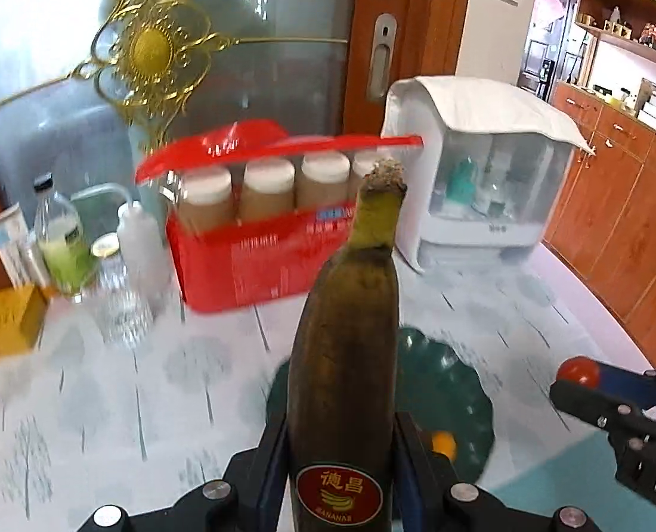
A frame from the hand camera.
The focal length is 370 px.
What depth does the camera see the spot at pixel (548, 70) at? 212.2 centimeters
Estimate depth: the spot at pixel (208, 240). 38.0 centimeters
Camera-wise, the spot at pixel (469, 81) or the spot at pixel (289, 57), which is closer? the spot at pixel (469, 81)
Could you figure out which of the spot at pixel (622, 301) and the spot at pixel (593, 509) is farther away? the spot at pixel (622, 301)
